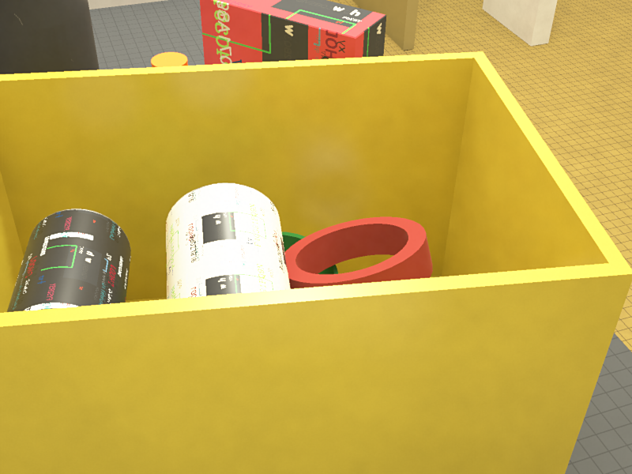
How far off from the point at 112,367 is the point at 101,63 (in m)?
0.754

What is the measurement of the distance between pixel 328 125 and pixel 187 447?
0.922 ft

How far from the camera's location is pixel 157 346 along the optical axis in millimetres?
396

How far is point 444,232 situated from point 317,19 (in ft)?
0.700

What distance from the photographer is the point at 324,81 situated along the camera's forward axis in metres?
0.599

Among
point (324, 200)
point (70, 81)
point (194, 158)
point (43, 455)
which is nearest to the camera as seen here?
point (43, 455)

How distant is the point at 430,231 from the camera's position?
704 mm

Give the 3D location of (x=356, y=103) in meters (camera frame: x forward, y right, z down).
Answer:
(0.614, 0.031, -0.102)

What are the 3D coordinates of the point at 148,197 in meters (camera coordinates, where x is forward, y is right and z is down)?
(0.641, -0.134, -0.031)

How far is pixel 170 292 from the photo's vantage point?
0.465 metres

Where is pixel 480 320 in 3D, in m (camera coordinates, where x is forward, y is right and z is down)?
(0.416, 0.086, 0.043)

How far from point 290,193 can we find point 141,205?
0.121 meters

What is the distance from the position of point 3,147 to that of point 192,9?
0.679 meters

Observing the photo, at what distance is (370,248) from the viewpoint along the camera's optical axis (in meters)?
0.565

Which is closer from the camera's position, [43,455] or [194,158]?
[43,455]

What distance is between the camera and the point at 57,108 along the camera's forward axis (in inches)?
22.92

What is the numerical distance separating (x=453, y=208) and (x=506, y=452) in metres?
0.248

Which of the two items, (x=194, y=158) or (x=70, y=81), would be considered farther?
(x=194, y=158)

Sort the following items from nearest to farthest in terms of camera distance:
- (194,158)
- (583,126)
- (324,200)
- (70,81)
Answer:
(70,81) → (194,158) → (324,200) → (583,126)

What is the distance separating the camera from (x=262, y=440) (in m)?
0.453

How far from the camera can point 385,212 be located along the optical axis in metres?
0.684

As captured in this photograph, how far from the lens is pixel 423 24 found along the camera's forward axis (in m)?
2.691
